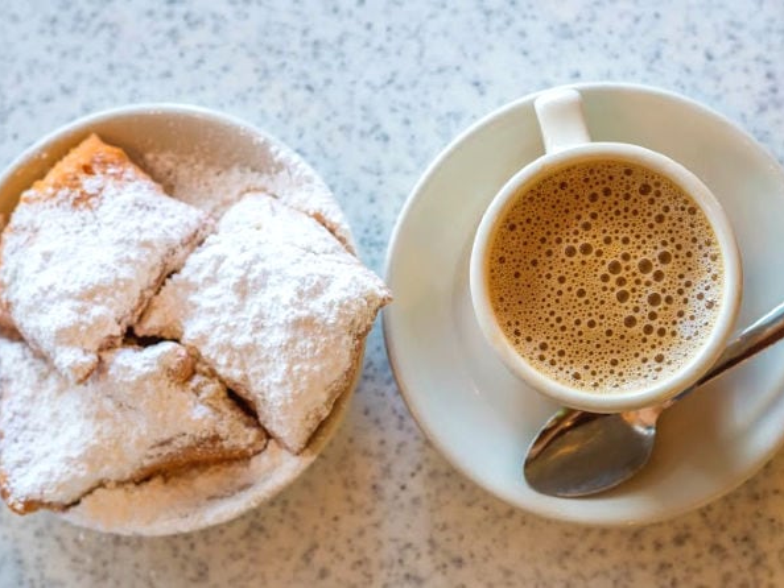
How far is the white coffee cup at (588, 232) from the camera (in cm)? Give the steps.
Endpoints: (576, 90), (578, 410)
Actual size: about 9.9 cm
Size in the image = sqrt((578 - 576)^2 + (410 - 90)^2) = 320 px
Focal length: about 1300 px
Distance from the camera = focal length * actual size / size in the image = 1300 * 9.9 / 320 = 40.2 cm
